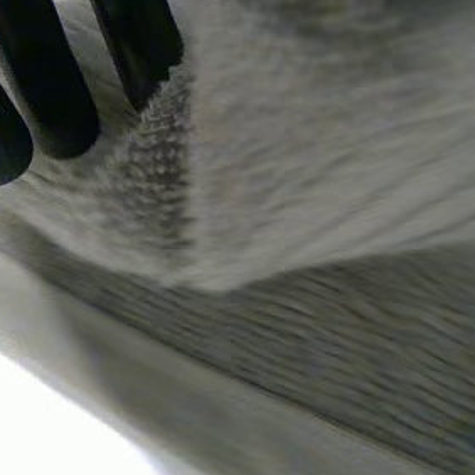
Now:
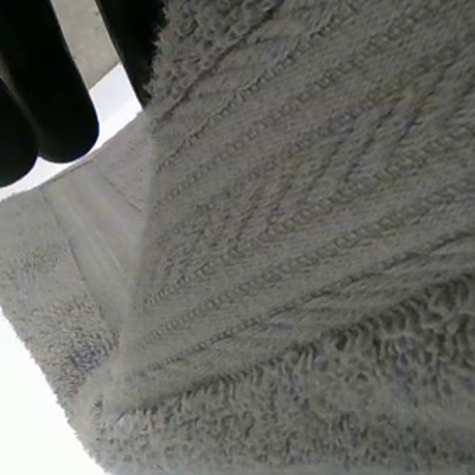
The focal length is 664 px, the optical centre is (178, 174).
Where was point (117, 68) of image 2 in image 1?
out of view
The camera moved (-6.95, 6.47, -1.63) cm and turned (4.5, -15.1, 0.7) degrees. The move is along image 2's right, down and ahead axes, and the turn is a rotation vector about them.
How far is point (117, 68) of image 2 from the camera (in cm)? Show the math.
In image 1: out of view, so can't triangulate
Depth by eye ≈ 64.9 cm
